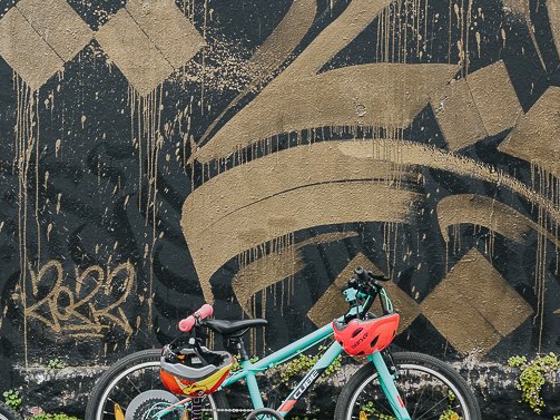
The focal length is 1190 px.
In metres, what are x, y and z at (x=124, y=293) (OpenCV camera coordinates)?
(-0.86, 0.46, 6.48)

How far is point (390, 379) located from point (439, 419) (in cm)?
49

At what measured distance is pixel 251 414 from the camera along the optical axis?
605cm

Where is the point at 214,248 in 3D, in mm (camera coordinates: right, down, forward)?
(-361, 214, 6525)

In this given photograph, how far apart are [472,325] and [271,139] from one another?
152 centimetres

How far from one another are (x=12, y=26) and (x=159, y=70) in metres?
0.83

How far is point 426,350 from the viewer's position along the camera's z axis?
262 inches

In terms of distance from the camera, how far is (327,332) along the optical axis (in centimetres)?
622

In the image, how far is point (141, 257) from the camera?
6.48 metres

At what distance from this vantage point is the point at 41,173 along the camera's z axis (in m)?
6.40

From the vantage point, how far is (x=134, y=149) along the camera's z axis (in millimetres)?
6469

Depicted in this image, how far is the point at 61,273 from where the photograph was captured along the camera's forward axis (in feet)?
21.1

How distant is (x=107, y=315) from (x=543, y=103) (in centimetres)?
267

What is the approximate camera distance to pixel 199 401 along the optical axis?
602cm

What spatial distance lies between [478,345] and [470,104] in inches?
52.7

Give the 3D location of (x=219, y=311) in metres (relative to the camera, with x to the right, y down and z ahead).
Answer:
(-0.33, 0.56, 6.52)

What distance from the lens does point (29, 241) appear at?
21.0 feet

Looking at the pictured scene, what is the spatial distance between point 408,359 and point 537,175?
1.31m
